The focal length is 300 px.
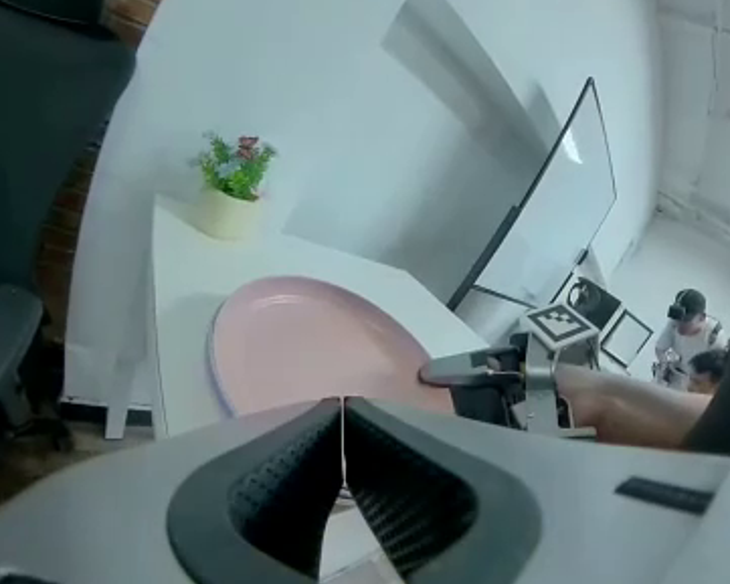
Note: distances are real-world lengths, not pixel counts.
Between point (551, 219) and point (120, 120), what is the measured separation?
1511 millimetres

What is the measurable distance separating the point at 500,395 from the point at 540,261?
135.1 centimetres

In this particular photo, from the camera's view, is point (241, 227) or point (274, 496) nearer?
point (274, 496)

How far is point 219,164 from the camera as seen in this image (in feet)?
1.41

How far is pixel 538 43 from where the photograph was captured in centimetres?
81.4

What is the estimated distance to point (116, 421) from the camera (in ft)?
2.33

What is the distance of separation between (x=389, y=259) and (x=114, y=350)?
1.01 metres

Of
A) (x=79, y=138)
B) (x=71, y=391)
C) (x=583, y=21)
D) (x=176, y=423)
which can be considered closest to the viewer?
(x=176, y=423)

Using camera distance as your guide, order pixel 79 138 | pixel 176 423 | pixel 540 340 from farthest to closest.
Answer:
1. pixel 79 138
2. pixel 540 340
3. pixel 176 423

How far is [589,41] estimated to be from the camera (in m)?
0.95

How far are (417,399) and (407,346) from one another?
0.221 feet

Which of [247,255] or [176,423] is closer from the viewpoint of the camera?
[176,423]

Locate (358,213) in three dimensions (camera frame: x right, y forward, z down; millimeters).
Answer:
(-19, 1045, -276)

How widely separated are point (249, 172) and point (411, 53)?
706 mm

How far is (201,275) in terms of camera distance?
1.233ft

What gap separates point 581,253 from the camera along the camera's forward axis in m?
1.82

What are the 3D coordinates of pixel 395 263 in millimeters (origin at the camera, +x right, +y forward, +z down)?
(131, 1301, -120)

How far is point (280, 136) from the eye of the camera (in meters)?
0.56

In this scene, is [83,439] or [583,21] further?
[583,21]

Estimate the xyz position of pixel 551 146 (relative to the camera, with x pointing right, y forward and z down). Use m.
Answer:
(0.857, 1.181, -0.632)

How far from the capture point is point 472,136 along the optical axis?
1.10m

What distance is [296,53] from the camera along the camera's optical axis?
0.47 meters

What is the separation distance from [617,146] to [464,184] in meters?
1.59
